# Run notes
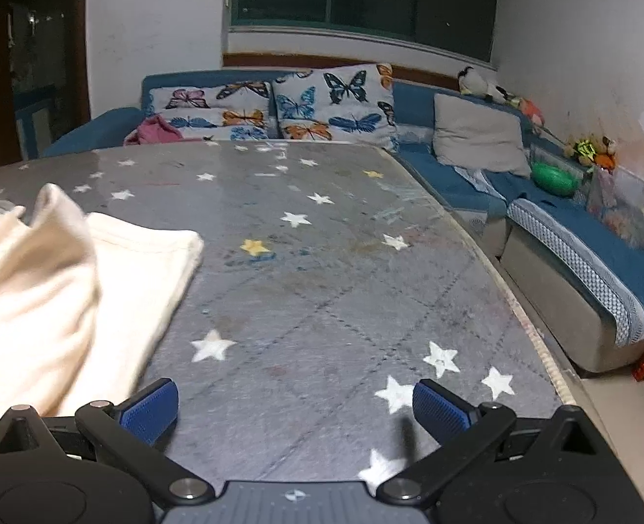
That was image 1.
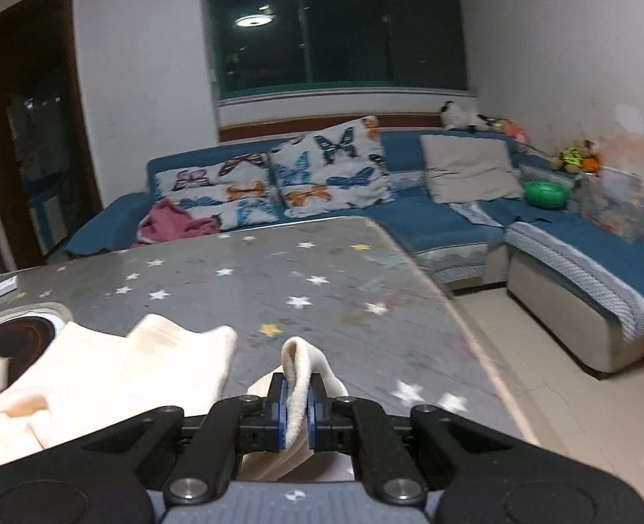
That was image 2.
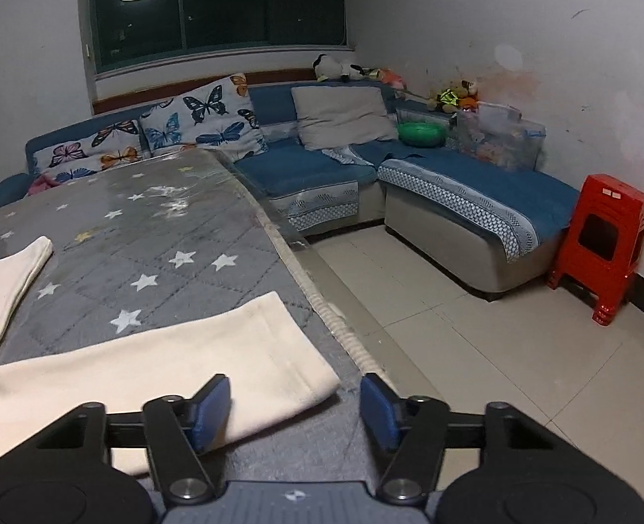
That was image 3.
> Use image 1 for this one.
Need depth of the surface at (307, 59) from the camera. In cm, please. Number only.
194.9
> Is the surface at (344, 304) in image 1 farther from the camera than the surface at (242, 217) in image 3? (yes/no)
No
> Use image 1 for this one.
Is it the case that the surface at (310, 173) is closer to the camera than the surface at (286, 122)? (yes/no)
Yes
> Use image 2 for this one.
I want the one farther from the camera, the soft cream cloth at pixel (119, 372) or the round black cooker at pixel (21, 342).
round black cooker
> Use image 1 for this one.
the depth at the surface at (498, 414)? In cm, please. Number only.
8.0
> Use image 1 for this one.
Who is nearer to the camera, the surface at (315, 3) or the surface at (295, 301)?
surface at (295, 301)
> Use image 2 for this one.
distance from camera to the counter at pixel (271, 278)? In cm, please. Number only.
47.3
